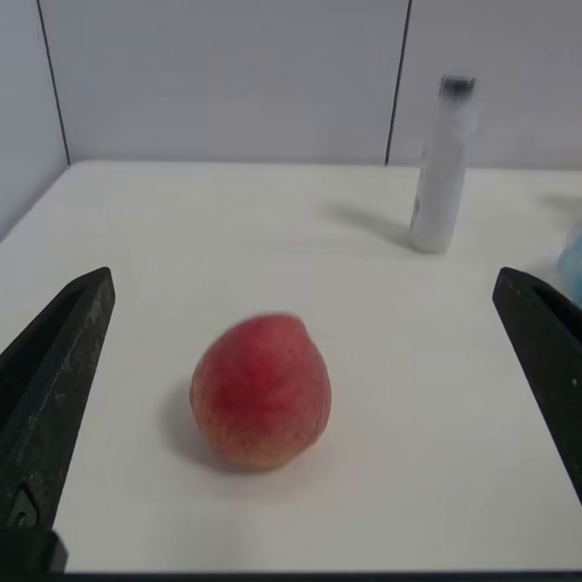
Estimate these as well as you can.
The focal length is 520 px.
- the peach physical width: 6.9 centimetres
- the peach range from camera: 24.0 centimetres
